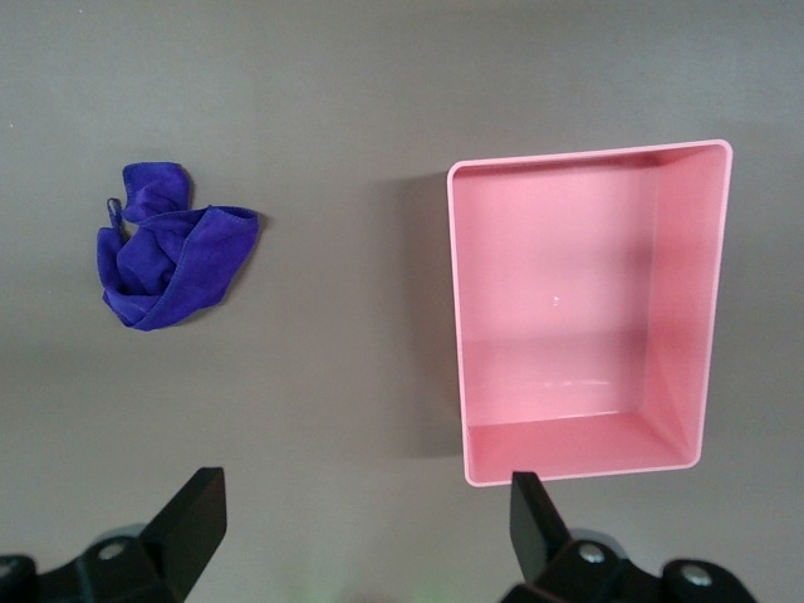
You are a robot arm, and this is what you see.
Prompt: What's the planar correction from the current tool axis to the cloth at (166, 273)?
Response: left 23.3 centimeters, up 5.1 centimeters

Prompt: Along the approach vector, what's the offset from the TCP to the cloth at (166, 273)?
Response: 34.8 centimeters

